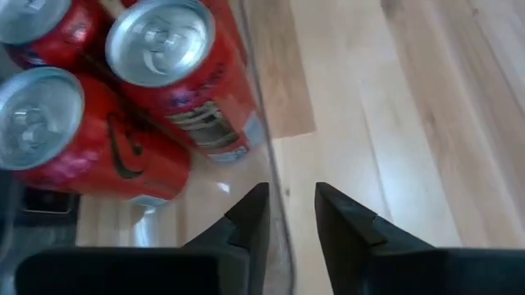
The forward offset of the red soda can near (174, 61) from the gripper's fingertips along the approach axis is 0.034 m.
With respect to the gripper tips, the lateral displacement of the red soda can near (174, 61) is 0.053 m left.
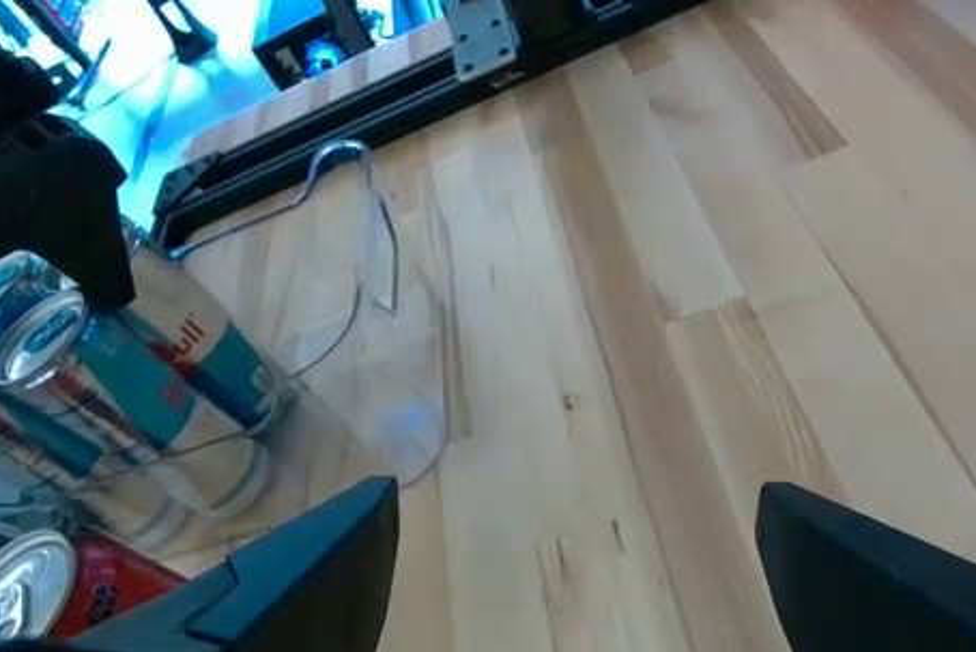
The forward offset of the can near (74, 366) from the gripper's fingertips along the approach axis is 0.188 m.
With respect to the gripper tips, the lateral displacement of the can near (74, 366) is 0.203 m left.
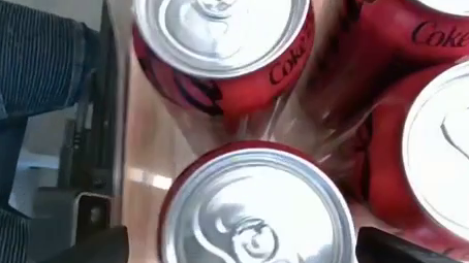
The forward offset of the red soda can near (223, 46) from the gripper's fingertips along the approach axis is 0.011 m.
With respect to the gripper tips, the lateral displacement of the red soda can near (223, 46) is 0.007 m left.
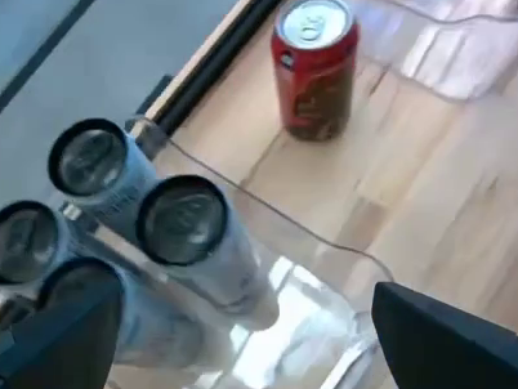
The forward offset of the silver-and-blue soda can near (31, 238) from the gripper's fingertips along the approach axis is 0.134 m.
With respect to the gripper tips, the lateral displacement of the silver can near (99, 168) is 0.079 m left.
